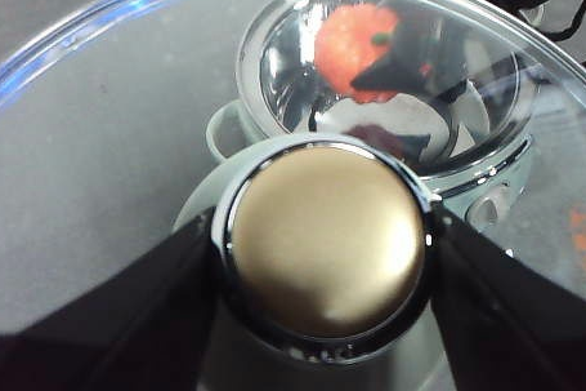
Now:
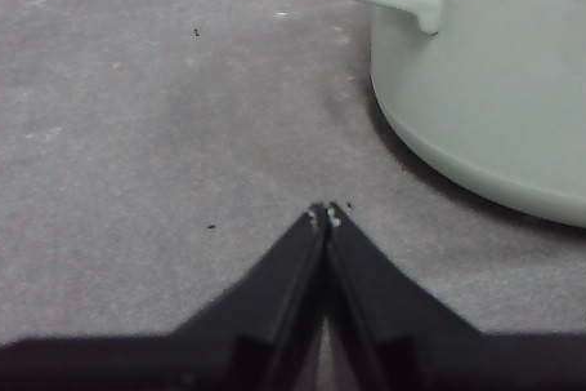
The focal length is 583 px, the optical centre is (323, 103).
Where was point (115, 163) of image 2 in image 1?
[86, 244]
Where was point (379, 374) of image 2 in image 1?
on the gripper
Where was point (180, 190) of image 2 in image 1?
hidden
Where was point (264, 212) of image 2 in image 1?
hidden
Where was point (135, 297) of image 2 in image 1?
hidden
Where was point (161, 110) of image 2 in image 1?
[103, 185]
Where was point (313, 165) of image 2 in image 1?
hidden
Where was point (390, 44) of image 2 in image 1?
hidden
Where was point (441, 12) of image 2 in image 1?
hidden
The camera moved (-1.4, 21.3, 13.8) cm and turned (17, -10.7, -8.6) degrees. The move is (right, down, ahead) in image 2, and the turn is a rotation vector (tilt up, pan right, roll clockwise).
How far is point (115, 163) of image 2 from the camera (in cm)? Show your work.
In image 1: (86, 244)
Lens distortion: small
With the camera's turn undone = (86, 244) rotated by (-17, 10.7, 8.6) degrees = (154, 398)
Shift in y = 398 - 163 = 235 px
Pixels from centre = 398 - 103 = 295 px
Depth = (focal length * move down - pixels from centre * move ahead) / shift = (583 * 21.3 - 295 * 13.8) / 235 = (12417.9 - 4071) / 235 = 8346.9 / 235 = 35.5 cm
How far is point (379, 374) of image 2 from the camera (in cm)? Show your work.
In image 1: it moves with the camera, so can't triangulate
Depth ~ 7.3 cm
